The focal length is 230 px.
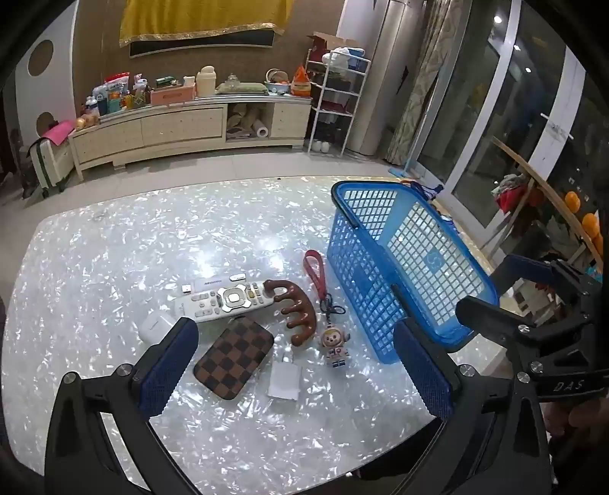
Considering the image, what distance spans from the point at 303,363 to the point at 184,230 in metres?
0.32

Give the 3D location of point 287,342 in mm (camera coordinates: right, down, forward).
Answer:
(-17, 123, 304)

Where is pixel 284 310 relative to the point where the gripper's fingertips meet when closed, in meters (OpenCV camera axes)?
(-0.020, 0.043, 0.181)

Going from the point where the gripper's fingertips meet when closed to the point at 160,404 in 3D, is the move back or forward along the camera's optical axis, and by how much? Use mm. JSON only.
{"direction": "back", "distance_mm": 66}

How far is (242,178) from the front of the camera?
1360 millimetres

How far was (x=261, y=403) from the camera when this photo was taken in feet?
0.80

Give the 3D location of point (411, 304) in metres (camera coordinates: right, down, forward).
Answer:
(0.111, 0.052, 0.212)

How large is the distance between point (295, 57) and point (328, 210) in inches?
68.18

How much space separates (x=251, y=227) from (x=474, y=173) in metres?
1.92

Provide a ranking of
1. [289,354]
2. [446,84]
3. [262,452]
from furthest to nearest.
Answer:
[446,84] → [289,354] → [262,452]

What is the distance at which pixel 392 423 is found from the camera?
0.24m

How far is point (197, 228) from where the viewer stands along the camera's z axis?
412 millimetres

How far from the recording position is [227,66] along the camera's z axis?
1.30 m

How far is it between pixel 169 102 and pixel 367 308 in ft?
4.99

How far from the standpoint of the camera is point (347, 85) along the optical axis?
4.524 ft

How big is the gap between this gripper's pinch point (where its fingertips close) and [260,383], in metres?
0.19

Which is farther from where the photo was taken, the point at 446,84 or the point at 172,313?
the point at 446,84

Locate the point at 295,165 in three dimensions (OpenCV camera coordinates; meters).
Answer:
(-0.032, -0.618, 1.575)

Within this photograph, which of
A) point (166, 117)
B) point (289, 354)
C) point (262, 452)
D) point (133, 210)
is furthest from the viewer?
point (166, 117)

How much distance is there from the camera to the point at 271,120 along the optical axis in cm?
151.1

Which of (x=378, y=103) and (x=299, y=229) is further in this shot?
(x=378, y=103)

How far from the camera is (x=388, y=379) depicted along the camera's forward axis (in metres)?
0.29

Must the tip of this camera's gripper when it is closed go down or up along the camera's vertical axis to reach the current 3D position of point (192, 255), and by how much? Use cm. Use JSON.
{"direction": "up", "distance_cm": 3.1}

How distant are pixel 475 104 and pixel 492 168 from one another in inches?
22.69

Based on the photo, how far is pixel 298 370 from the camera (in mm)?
256

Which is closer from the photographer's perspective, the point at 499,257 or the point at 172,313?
the point at 172,313

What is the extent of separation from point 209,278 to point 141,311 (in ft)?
0.40
